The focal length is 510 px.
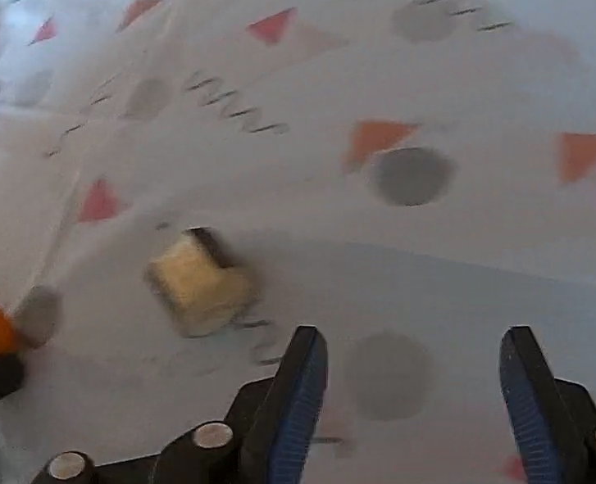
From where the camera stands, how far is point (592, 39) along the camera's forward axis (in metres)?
0.183

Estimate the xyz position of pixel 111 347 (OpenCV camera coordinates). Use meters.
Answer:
(-0.081, 0.045, 0.204)

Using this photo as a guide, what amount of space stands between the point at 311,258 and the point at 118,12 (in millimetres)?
221

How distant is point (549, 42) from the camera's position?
19.6 cm

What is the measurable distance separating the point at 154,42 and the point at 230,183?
0.118 m

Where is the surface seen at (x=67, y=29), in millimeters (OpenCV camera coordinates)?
(-167, -139, 301)

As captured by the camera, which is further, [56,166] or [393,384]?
[56,166]

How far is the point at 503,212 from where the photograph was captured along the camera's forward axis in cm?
17.6

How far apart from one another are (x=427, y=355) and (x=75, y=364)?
0.151 metres

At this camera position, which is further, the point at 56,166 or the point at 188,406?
the point at 56,166

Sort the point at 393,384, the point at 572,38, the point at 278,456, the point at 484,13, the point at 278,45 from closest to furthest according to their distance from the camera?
the point at 278,456 → the point at 393,384 → the point at 572,38 → the point at 484,13 → the point at 278,45

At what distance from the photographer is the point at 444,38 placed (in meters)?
0.214

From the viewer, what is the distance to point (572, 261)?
161mm

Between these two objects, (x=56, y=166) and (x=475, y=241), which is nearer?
(x=475, y=241)

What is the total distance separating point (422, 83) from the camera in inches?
8.18

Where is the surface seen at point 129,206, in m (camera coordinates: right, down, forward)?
(-0.080, -0.015, 0.228)

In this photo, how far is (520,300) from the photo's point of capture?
6.43 inches

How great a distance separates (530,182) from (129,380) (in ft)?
0.589

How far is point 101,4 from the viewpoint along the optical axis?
11.85 inches

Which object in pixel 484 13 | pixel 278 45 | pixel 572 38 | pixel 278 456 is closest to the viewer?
pixel 278 456

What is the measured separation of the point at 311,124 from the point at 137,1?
0.558 feet

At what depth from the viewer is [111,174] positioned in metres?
0.239

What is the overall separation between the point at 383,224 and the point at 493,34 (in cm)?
10.8
